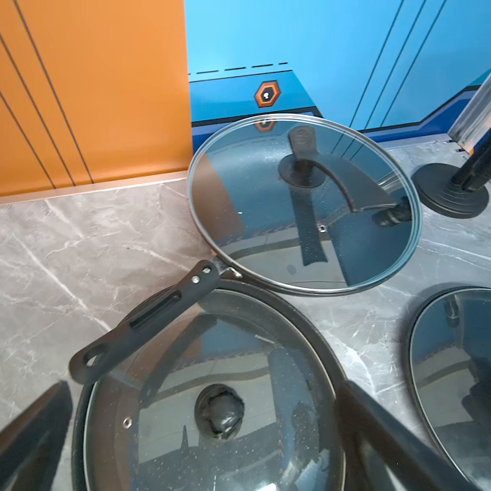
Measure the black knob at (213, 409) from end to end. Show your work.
Physical span: about 4.3 cm
Opposite edges: (195, 403), (242, 419)
Apparent span = sqrt((242 - 195)^2 + (419 - 403)^2) = 50 px
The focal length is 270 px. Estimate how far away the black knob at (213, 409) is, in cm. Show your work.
Depth = focal length * physical span / apparent span = 270 * 4.3 / 50 = 23.2 cm
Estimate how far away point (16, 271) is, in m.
0.41
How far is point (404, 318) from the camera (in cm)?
36.6
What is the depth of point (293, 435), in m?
0.29
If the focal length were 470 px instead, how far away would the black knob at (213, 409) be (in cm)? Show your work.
Depth = focal length * physical span / apparent span = 470 * 4.3 / 50 = 40.4 cm
